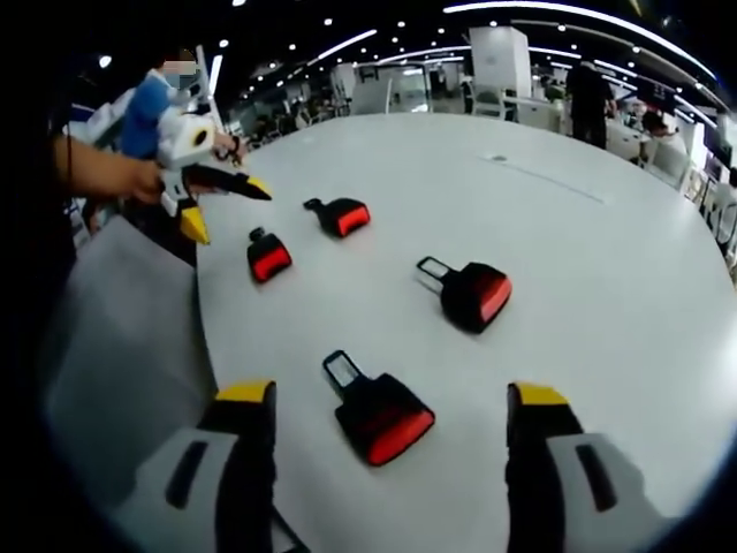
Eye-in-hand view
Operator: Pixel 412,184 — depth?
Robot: 38.8 cm or so.
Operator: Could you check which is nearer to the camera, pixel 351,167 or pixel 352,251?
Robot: I'd say pixel 352,251.
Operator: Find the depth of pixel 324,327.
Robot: Approximately 21.2 cm.
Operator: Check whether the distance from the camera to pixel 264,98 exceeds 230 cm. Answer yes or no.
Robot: Yes.
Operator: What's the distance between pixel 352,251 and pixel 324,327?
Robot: About 10.5 cm apart.
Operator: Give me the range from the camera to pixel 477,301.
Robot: Close to 17.0 cm.
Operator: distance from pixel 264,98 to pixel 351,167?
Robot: 616.9 cm or so.
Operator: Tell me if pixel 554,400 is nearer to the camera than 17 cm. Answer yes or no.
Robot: Yes.
